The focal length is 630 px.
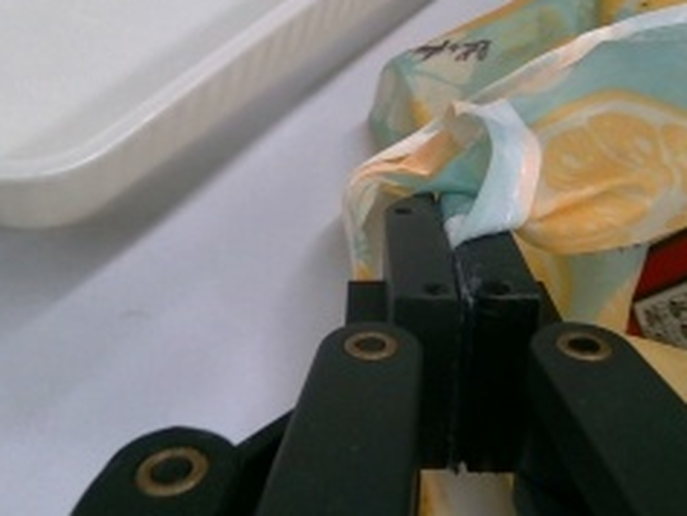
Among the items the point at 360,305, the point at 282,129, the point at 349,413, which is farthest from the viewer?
the point at 282,129

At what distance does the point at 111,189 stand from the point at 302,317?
0.191 feet

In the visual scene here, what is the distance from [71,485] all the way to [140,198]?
71mm

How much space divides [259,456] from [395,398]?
16 millimetres

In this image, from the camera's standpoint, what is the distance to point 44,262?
0.509ft

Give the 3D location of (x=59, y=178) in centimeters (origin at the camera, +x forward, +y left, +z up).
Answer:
(12.6, 5.6, 1.6)

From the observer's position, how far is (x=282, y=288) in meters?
0.17

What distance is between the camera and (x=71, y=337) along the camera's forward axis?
0.496 ft

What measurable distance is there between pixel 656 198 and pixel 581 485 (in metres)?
0.09

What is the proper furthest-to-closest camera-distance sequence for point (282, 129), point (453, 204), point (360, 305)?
point (282, 129)
point (453, 204)
point (360, 305)

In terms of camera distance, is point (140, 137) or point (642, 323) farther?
point (642, 323)

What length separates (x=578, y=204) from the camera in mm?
121

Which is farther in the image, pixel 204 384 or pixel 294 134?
pixel 294 134

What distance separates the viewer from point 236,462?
0.06 metres

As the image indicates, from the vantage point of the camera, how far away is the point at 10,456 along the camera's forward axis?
0.458 feet

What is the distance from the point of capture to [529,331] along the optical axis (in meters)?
0.09

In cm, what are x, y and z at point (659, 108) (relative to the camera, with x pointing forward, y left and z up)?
(13.6, -7.1, 3.4)

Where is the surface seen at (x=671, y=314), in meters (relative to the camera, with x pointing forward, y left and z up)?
(0.183, -0.098, -0.017)

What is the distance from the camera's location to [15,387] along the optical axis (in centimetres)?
14.4

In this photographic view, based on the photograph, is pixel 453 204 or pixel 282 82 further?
pixel 282 82

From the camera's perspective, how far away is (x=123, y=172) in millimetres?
148

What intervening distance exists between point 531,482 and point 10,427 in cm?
11.5

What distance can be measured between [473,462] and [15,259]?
0.12m
